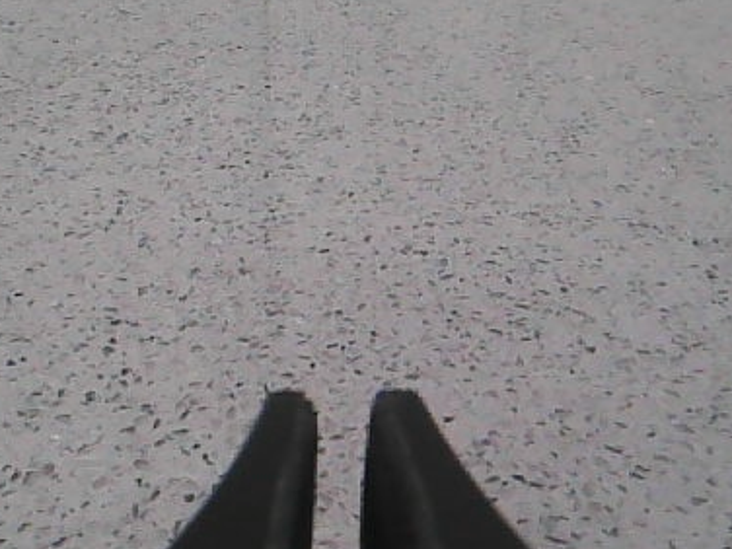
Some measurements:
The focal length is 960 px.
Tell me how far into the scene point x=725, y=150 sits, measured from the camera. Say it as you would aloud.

thirty centimetres

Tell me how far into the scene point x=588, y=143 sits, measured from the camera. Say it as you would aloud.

thirty centimetres

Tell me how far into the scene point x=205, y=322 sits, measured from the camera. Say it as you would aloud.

twenty-two centimetres

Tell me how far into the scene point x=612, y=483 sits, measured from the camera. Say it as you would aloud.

nineteen centimetres

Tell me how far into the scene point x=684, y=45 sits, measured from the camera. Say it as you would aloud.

thirty-seven centimetres

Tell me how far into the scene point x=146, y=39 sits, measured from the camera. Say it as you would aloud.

thirty-five centimetres

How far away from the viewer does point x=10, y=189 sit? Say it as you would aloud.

twenty-six centimetres

